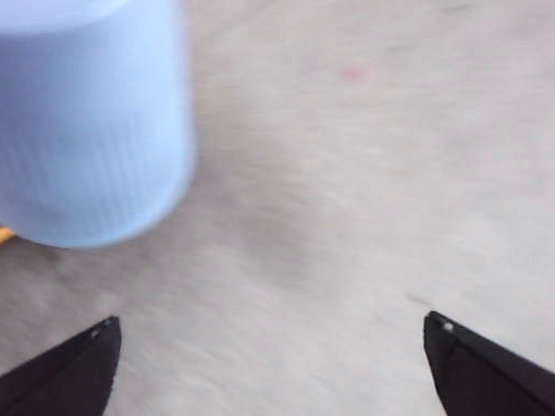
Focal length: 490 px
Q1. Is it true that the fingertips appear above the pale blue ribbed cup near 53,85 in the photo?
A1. No.

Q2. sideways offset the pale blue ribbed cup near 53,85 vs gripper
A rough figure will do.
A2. Compared with the fingertips, the pale blue ribbed cup near 53,85 sits off to the side by 2 inches left.

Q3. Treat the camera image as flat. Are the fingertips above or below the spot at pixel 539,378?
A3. The fingertips appear above the spot at pixel 539,378 in the camera image.

